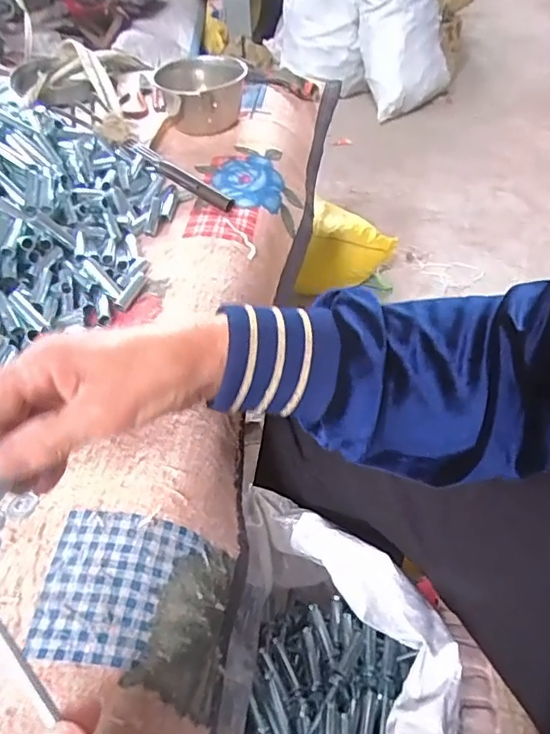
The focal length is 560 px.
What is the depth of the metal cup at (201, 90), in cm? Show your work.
Opposite edges: (153, 75), (247, 75)
Physical size ~ 12.4 cm
Size in pixels = 247 - 153 = 94 px
Depth = focal length * physical size / size in pixels = 560 * 12.4 / 94 = 73.9 cm
